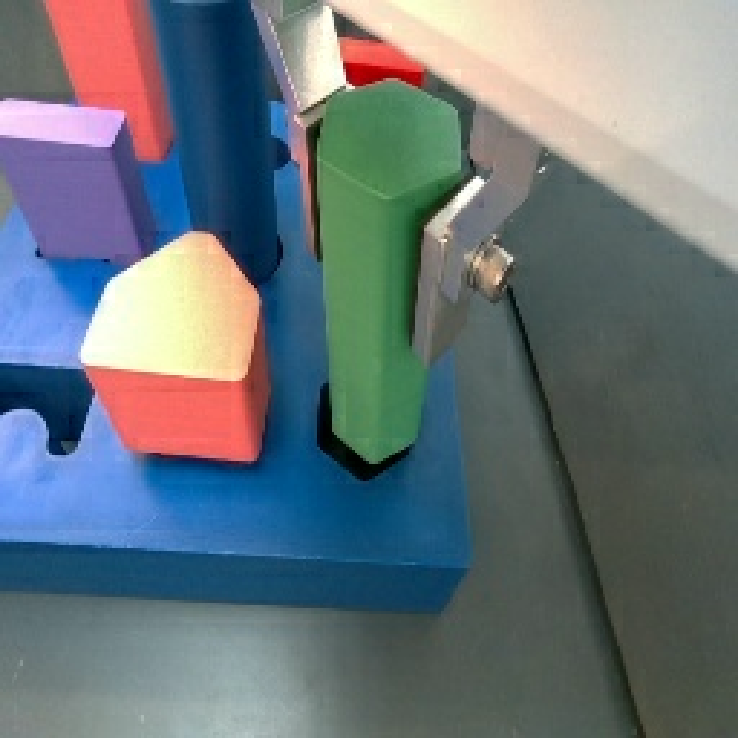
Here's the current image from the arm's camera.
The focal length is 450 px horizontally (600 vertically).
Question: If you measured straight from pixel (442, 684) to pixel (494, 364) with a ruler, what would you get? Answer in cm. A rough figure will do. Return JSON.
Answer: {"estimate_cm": 14}

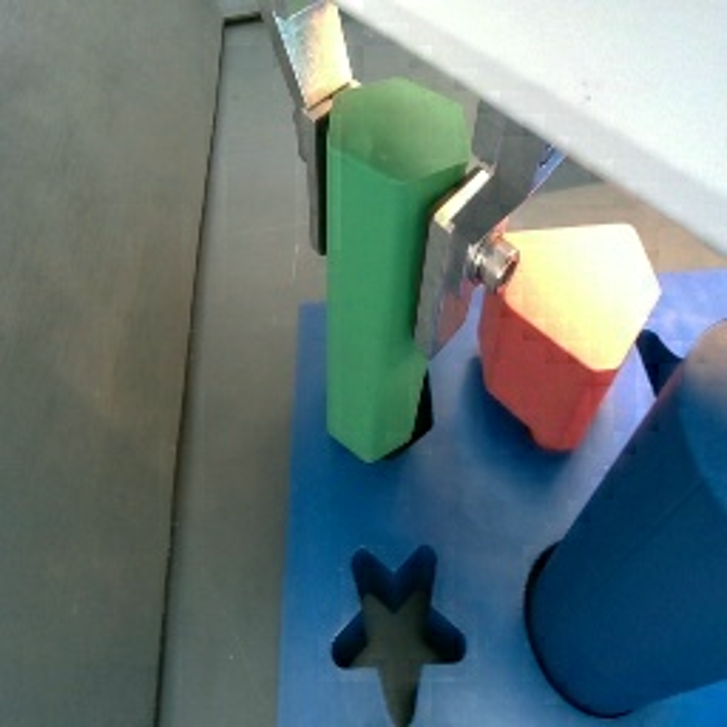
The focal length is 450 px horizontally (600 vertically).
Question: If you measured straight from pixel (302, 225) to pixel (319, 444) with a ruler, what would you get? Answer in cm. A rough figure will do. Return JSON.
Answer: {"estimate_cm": 17}

